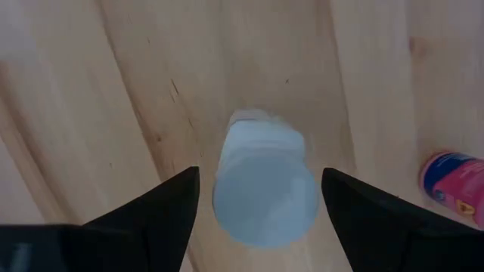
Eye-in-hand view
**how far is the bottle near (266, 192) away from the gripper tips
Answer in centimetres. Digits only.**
2.0

